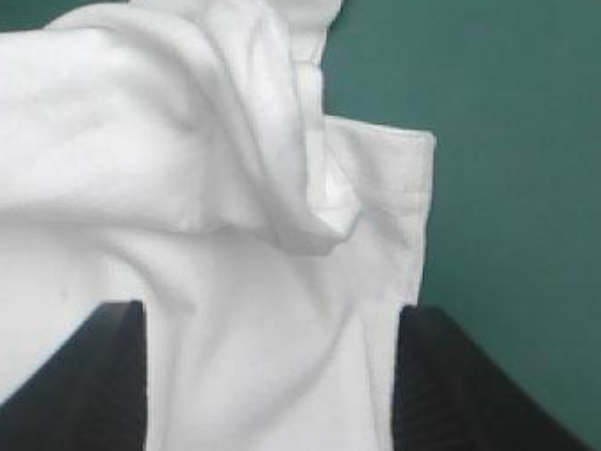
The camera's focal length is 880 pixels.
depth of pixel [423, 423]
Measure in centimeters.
10.8
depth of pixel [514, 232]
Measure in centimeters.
25.3
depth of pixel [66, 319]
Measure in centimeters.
25.5
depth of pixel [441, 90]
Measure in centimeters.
25.3
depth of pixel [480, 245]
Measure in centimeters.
25.3
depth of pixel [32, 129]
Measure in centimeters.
25.4
